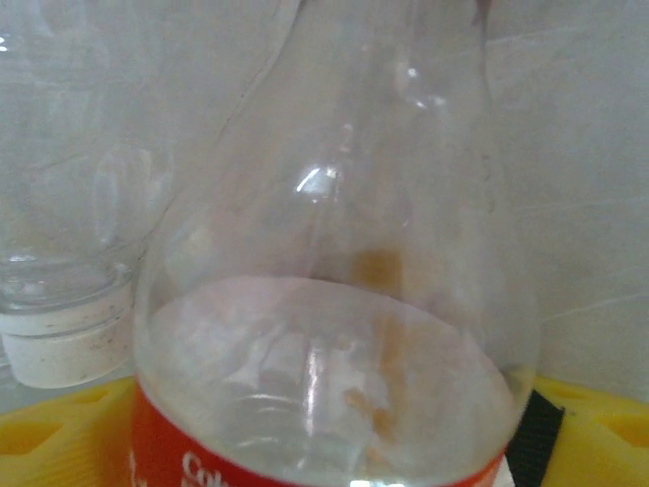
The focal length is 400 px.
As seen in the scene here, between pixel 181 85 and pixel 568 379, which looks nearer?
pixel 568 379

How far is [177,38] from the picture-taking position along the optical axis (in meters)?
0.105

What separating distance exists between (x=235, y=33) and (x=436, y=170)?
0.060 m

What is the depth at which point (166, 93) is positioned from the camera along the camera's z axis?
4.30 inches

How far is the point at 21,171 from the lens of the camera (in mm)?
136

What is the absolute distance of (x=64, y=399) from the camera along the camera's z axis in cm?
7.7

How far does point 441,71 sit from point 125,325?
0.099 metres

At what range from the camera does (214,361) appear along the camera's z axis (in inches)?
2.70

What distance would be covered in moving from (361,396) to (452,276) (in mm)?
38

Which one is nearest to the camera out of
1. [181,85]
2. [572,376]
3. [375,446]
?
[375,446]

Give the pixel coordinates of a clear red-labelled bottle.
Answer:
(335,345)

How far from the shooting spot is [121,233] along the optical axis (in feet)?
0.409

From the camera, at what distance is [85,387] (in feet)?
0.333

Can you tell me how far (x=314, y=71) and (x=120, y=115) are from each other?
6.2 centimetres

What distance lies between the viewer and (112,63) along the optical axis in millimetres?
114

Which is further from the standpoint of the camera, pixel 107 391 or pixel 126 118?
pixel 126 118

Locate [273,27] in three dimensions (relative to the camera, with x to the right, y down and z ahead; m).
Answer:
(-0.011, -0.052, 0.095)

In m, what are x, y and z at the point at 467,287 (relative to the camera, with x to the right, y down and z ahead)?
(0.034, 0.010, 0.090)
